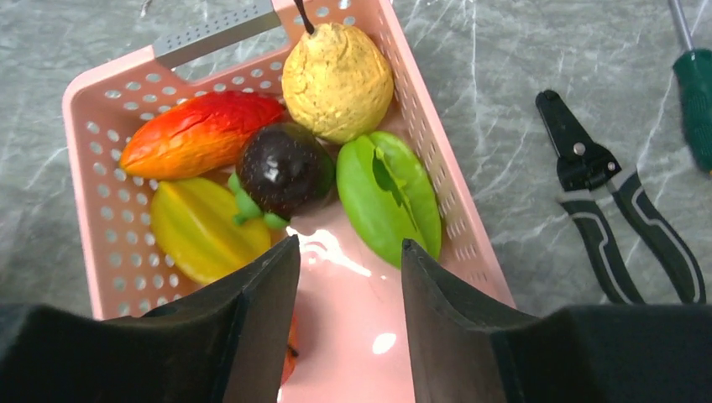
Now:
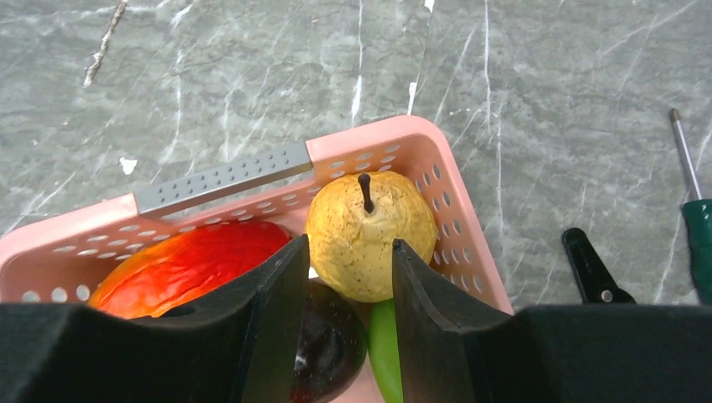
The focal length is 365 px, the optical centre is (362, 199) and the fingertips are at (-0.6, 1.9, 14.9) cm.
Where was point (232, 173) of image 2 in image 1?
[217, 24]
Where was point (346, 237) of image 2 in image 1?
[300, 63]
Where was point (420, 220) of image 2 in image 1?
[364, 53]
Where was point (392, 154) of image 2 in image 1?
[349, 13]
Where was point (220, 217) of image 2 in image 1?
[225, 84]
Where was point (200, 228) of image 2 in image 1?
[211, 94]
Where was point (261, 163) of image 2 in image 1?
[238, 15]
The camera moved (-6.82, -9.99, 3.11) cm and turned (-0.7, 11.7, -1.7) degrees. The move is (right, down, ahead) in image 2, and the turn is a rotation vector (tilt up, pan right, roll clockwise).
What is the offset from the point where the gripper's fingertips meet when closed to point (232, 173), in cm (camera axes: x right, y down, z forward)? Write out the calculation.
In image 1: (217, 24)
Lens distortion: small
Without the rotation = (217, 24) rotated by (0.7, -11.7, 1.7) degrees = (127, -7)
Shift in y = -7 - 173 = -180 px
Pixels from centre = -7 - 199 = -206 px
Depth = (focal length * move down - pixels from centre * move ahead) / shift = (365 * (-9.99) - (-206) * 3.11) / (-180) = (-3646.35 - (-640.66)) / (-180) = -3005.69 / (-180) = 16.7 cm
Right of the camera = (x - centre x) * depth / focal length = (232 - 362) * 16.7 / 365 = -5.9 cm
Down from the camera = (y - centre y) * depth / focal length = (173 - 199) * 16.7 / 365 = -1.2 cm
Offset = (right, down, depth) - fingertips = (-5.9, -1.2, 16.7) - (-0.6, 1.9, 14.9) = (-5.3, -3.1, 1.8) cm
Between the fingers? no
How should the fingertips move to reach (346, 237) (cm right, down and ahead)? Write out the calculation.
In image 1: (300, 63)
Lens distortion: small
Without the rotation = (300, 63) rotated by (0.7, -11.7, 1.7) degrees = (223, 47)
Shift in y = 47 - 237 = -190 px
Pixels from centre = 47 - 199 = -152 px
Depth = (focal length * move down - pixels from centre * move ahead) / shift = (365 * (-9.99) - (-152) * 3.11) / (-190) = (-3646.35 - (-472.72)) / (-190) = -3173.63 / (-190) = 16.7 cm
Right of the camera = (x - centre x) * depth / focal length = (346 - 362) * 16.7 / 365 = -0.7 cm
Down from the camera = (y - centre y) * depth / focal length = (237 - 199) * 16.7 / 365 = 1.7 cm
Offset = (right, down, depth) - fingertips = (-0.7, 1.7, 16.7) - (-0.6, 1.9, 14.9) = (-0.1, -0.2, 1.8) cm
Between the fingers? maybe
